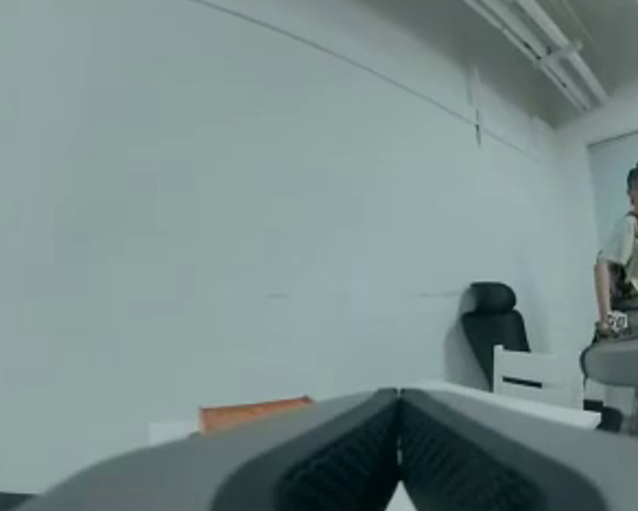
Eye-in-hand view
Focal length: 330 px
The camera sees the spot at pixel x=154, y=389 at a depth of 3 feet.
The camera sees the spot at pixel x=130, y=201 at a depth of 3 feet.
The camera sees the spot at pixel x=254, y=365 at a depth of 4 feet.
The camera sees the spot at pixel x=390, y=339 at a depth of 4 feet.
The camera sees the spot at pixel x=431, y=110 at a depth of 5 feet.
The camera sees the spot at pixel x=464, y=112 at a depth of 6 feet.
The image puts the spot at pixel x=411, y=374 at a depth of 5 feet.
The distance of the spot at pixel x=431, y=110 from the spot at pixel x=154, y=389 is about 6 feet.
